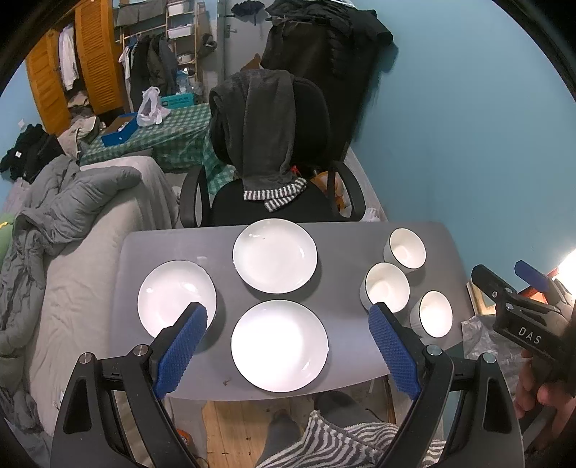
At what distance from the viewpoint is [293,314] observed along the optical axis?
0.410m

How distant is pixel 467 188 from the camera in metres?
0.488

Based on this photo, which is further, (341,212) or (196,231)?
(341,212)

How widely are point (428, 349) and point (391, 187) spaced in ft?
3.133

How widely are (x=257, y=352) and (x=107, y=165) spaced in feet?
4.067

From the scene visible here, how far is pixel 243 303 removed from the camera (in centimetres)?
41.8

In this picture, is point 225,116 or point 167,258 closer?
point 167,258

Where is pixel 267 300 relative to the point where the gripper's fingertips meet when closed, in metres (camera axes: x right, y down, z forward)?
(-0.040, 0.077, 0.297)

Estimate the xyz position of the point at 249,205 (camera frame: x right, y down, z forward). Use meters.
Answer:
(-0.147, -0.146, 0.825)

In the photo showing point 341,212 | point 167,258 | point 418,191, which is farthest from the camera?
point 341,212

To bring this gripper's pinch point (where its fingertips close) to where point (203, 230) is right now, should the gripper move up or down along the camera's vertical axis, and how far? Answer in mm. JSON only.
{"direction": "up", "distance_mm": 65}

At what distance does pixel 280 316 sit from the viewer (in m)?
0.408

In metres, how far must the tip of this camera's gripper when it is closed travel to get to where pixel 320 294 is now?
0.330

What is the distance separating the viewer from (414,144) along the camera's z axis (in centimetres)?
68.0

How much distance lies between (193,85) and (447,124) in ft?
6.255

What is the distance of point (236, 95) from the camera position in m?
0.613

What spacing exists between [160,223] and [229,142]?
648 mm

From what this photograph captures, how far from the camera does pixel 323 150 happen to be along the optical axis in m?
0.824

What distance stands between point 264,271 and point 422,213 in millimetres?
643

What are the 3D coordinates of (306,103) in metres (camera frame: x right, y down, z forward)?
(0.064, -0.502, 0.683)

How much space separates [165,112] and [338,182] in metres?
1.361

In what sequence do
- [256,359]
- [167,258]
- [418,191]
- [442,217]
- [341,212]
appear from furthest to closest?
[341,212] > [418,191] > [442,217] > [167,258] > [256,359]

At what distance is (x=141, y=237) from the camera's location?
0.458 meters

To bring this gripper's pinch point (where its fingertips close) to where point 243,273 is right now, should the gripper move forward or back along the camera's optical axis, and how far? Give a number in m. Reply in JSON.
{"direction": "forward", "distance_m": 0.287}

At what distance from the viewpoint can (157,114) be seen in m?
1.213

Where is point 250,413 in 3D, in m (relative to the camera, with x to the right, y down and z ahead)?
(-0.169, 0.757, 0.776)

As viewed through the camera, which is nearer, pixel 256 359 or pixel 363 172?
pixel 256 359
